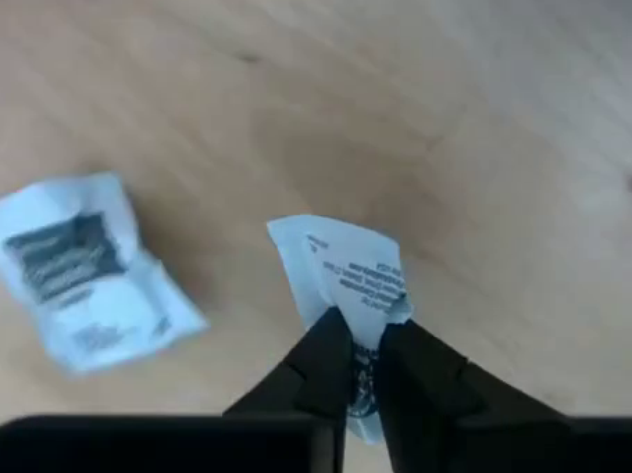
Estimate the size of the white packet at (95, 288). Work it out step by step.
Physical span ≈ 5.5 cm
Endpoints: (32, 184), (138, 357)
Span in pixels = √((138 - 32)² + (357 - 184)²) = 203 px
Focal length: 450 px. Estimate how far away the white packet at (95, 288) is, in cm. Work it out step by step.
Distance from the camera = focal length · physical span / span in pixels = 450 · 5.5 / 203 = 12.2 cm
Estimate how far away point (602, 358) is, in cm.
12.8
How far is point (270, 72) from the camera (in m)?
0.107
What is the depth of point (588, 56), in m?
0.102
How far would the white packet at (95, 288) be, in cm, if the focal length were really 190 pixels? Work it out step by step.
Distance from the camera = focal length · physical span / span in pixels = 190 · 5.5 / 203 = 5.1 cm
